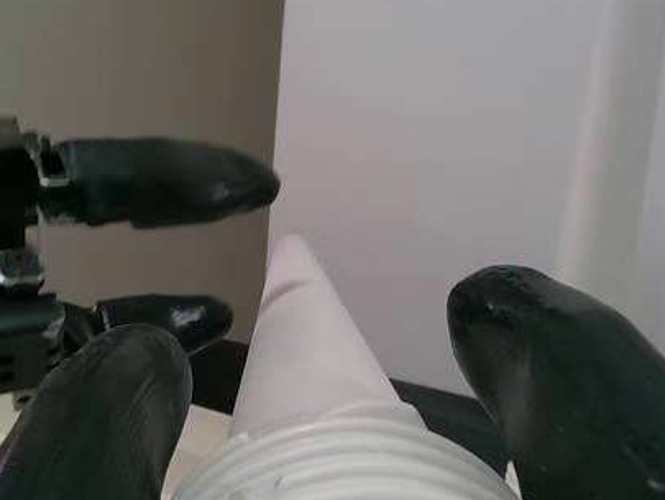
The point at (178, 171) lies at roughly 171 mm from the camera.
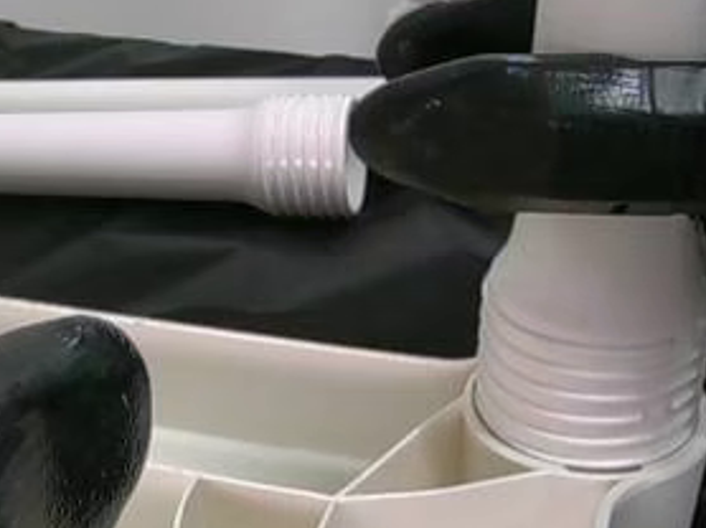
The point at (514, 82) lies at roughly 185 mm from the camera.
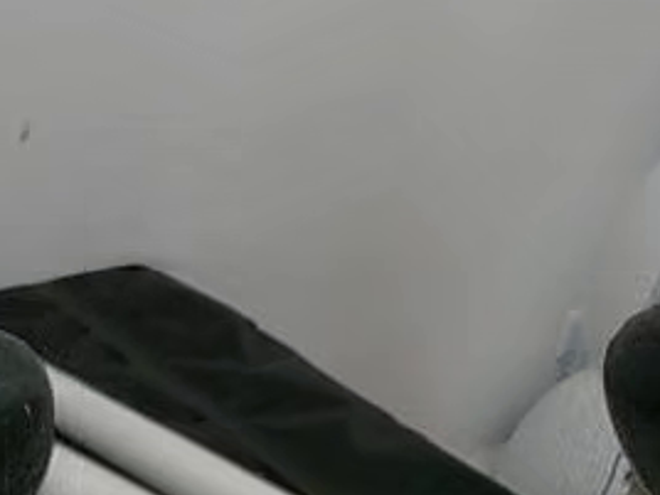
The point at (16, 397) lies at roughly 87 mm from the camera.
